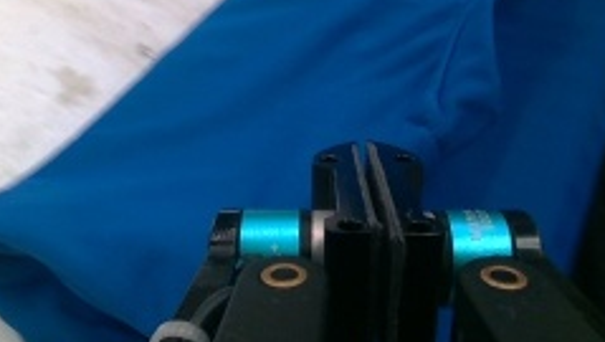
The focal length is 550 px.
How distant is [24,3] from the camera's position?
25.0cm

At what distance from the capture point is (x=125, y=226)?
16.4 centimetres

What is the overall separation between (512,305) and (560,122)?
15.0 centimetres

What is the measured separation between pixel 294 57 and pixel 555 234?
11.4cm

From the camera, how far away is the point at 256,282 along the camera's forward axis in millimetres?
73

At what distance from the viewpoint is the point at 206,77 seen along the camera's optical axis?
8.03 inches

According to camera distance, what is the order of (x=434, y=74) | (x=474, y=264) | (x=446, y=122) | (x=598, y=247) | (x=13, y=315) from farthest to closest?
(x=598, y=247)
(x=434, y=74)
(x=446, y=122)
(x=13, y=315)
(x=474, y=264)

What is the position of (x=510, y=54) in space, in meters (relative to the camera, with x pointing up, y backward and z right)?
(0.047, -0.221, 0.084)

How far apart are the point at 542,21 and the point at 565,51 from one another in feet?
0.06

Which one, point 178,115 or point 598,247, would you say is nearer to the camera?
point 178,115

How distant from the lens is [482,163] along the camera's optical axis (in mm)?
183

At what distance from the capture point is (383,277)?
0.287ft

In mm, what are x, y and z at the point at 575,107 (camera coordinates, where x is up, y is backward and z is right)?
(24, -204, 102)

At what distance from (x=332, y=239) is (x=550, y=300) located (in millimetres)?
31

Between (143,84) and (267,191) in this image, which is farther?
(143,84)

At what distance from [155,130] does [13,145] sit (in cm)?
5.5

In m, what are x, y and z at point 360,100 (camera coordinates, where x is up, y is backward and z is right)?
(0.025, -0.197, 0.021)

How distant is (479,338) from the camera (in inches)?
2.69

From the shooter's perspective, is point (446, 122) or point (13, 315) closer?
point (13, 315)

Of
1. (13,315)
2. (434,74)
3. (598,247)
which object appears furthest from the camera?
(598,247)

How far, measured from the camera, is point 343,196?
0.10 m

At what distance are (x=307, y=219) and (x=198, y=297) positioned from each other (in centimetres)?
2.3

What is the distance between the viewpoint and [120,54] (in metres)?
0.23
